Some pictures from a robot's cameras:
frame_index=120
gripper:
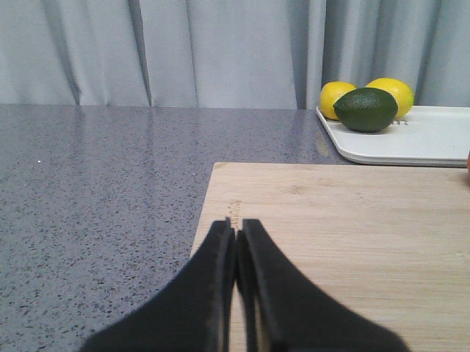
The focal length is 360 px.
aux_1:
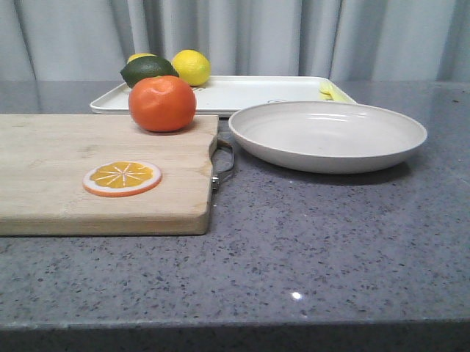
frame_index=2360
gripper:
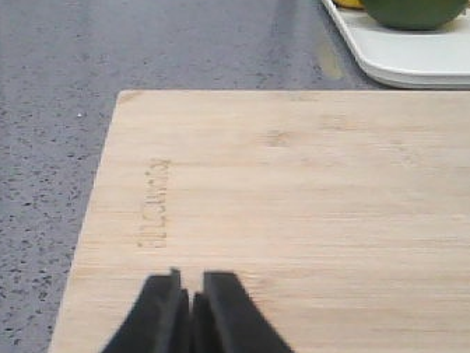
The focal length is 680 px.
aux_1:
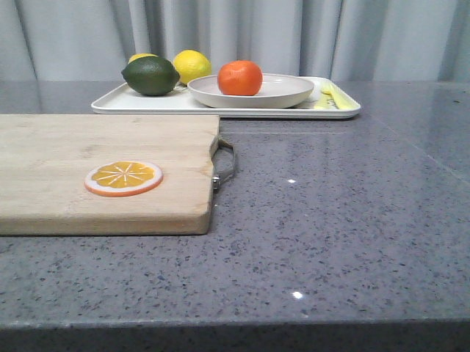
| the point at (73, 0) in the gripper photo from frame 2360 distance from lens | 62 cm |
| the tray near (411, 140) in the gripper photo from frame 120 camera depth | 50 cm |
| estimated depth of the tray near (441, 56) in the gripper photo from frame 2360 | 48 cm |
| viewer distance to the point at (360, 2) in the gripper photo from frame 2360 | 53 cm |
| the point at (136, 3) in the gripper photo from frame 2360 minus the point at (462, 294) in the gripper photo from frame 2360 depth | 39 cm |
